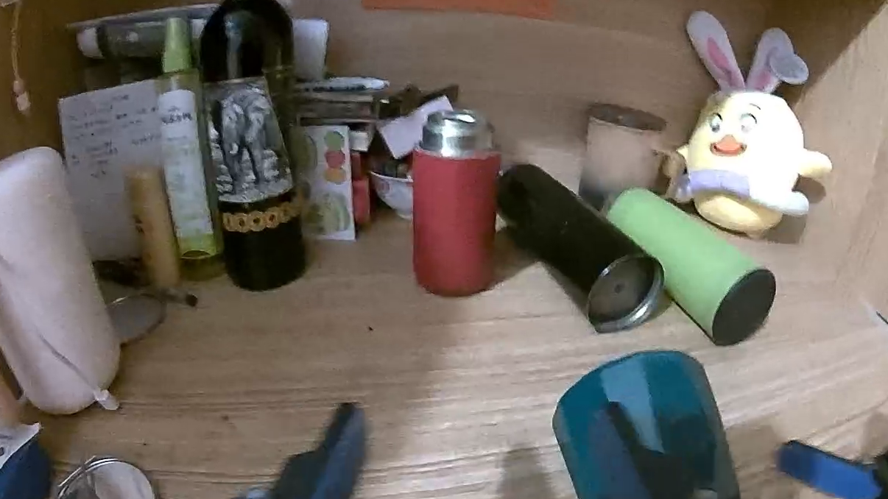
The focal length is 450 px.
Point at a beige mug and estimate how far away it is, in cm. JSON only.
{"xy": [618, 152], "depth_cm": 44.6}
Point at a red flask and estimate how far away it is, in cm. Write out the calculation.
Location: (453, 211)
Edge pixels: (413, 200), (496, 206)
Span in the image = √((496 − 413)² + (206 − 200)²) = 83 px
Physical span ≈ 5.7 cm
Distance from the camera = focal length × physical span / span in the image = 450 × 5.7 / 83 = 30.9 cm
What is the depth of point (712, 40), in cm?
44.2
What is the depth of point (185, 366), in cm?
24.4
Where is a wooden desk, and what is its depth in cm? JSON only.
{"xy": [445, 381], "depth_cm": 26.0}
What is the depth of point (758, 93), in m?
0.425
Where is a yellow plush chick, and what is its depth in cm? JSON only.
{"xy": [747, 160], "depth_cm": 42.1}
